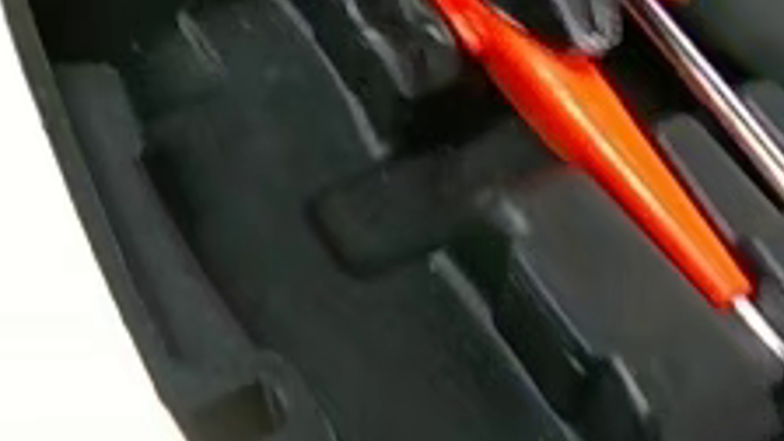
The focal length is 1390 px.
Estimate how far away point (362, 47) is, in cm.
22.6
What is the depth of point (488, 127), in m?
0.228
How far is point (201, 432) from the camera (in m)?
0.180
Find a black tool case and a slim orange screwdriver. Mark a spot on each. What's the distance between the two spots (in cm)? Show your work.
Black tool case: pixel (404, 327), depth: about 21.0 cm
Slim orange screwdriver: pixel (561, 92), depth: about 21.1 cm
Difference in the image plane: about 4.3 cm
Depth difference = 21.1 - 21.0 = 0.1 cm
Total distance = sqrt(difference in the image plane^2 + depth difference^2) = sqrt(4.3^2 + 0.1^2) = 4.3 cm
